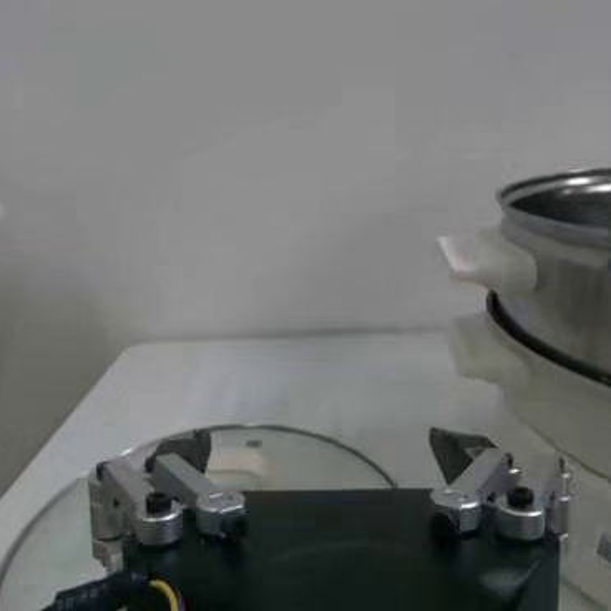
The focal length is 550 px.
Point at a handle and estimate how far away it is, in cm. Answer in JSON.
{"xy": [490, 264], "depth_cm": 30.3}
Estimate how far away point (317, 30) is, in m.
0.603
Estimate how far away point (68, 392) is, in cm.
77.7
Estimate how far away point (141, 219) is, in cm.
68.9
